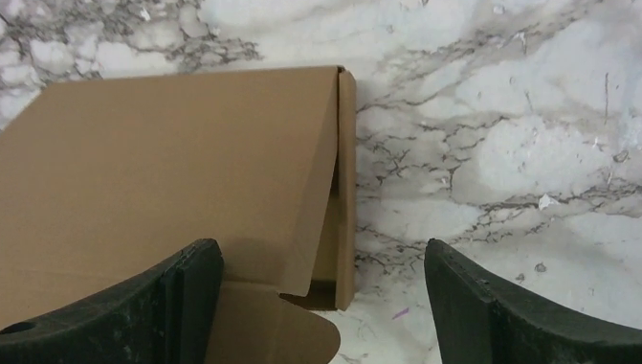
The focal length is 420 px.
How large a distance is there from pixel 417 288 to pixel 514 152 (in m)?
0.096

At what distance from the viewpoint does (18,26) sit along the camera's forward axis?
31.7cm

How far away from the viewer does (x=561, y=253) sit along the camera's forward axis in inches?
8.77

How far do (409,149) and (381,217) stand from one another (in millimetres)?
44

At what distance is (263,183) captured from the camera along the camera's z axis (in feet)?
0.587

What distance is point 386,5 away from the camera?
24.3cm

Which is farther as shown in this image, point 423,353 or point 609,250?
point 423,353

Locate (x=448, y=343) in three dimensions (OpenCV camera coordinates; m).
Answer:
(0.036, 0.046, 0.116)

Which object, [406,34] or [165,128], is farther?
[406,34]

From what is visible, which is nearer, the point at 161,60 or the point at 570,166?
the point at 570,166

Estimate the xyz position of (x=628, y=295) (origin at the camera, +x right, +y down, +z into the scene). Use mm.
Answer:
(166, 61, 215)

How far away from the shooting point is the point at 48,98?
0.260m

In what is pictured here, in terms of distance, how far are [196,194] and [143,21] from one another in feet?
0.560

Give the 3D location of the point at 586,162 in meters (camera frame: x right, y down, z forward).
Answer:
(0.143, -0.011, 0.218)

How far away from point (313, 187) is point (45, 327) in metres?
0.120

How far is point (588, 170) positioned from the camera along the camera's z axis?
0.714 feet

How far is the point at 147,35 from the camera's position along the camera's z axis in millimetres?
287

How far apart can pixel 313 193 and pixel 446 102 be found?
0.106 m

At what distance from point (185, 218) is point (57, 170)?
0.280 ft

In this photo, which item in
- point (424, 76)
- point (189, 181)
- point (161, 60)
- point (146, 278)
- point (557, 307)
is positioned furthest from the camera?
point (161, 60)

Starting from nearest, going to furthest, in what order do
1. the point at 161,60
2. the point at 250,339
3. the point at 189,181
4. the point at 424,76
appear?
the point at 250,339 < the point at 189,181 < the point at 424,76 < the point at 161,60

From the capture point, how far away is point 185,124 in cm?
21.6

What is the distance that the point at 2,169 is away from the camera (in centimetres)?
21.9
